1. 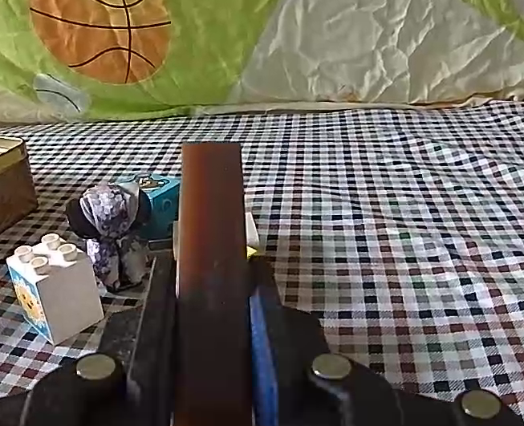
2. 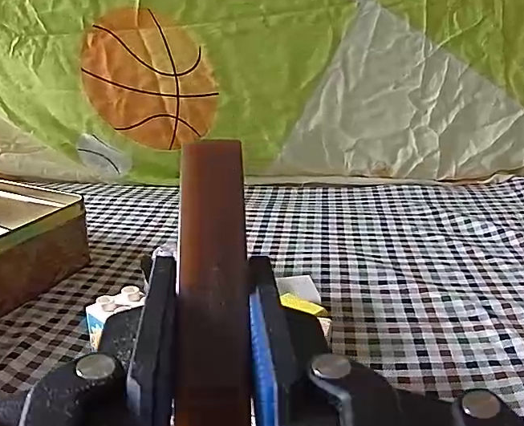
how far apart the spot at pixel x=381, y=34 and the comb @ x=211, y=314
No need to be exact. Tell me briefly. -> Somewhere around 47 centimeters.
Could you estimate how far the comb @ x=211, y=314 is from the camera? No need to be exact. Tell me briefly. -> 10 centimeters or so.
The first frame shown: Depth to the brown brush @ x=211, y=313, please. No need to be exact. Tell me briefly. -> Depth: 10 centimeters.
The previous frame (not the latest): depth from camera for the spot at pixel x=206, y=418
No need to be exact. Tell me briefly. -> Somewhere near 9 centimeters.
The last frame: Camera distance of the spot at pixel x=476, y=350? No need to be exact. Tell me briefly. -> Roughly 26 centimeters from the viewpoint.
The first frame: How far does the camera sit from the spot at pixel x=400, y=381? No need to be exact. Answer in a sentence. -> I'd estimate 19 centimeters.
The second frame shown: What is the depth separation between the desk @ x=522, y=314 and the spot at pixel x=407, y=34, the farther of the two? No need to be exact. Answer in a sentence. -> My estimate is 21 centimeters.
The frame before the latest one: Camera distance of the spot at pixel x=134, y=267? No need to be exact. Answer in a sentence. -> The camera is 25 centimeters from the spot at pixel x=134, y=267.
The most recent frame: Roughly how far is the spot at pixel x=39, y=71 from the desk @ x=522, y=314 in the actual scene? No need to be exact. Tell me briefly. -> About 53 centimeters.
